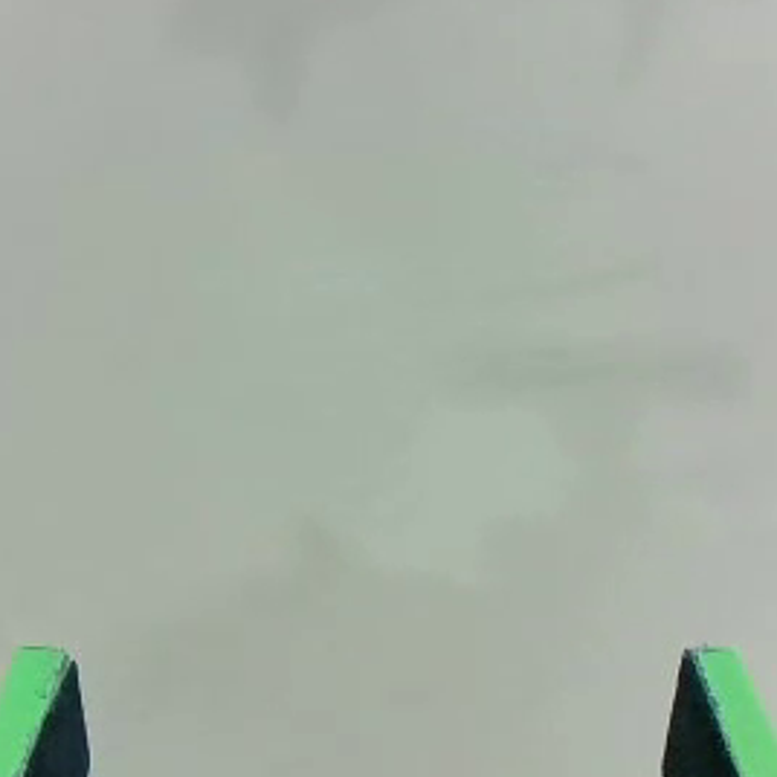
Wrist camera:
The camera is 10.9 in above the table.
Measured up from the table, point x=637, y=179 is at 0.0 in.
